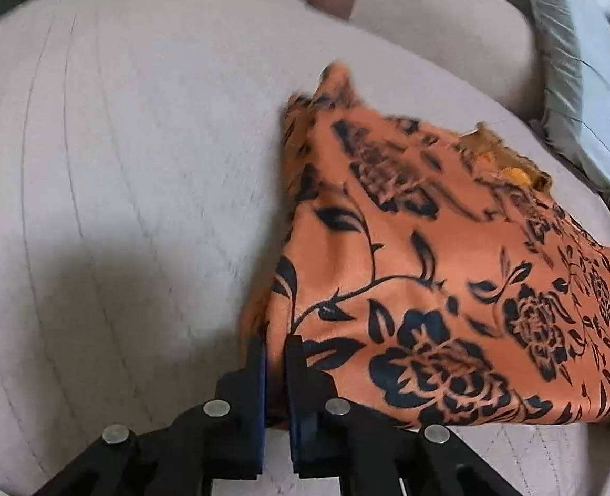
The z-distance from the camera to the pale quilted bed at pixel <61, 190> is 14.0 centimetres.
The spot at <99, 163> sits 15.7 centimetres from the camera.
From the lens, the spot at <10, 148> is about 14.0 centimetres away.
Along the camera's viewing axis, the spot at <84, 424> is 9.2 centimetres out.
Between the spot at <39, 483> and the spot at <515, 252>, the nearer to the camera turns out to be the spot at <39, 483>.
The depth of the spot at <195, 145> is 18.5 centimetres.
